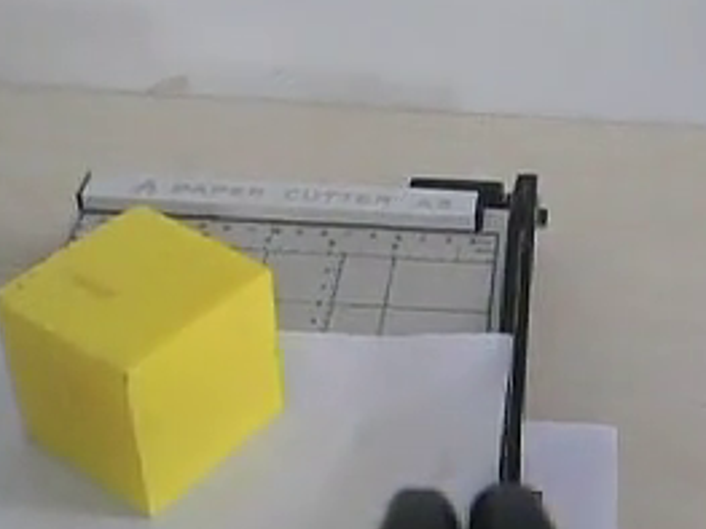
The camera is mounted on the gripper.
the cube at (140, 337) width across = 9.4 centimeters
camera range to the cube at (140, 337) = 39.3 centimeters
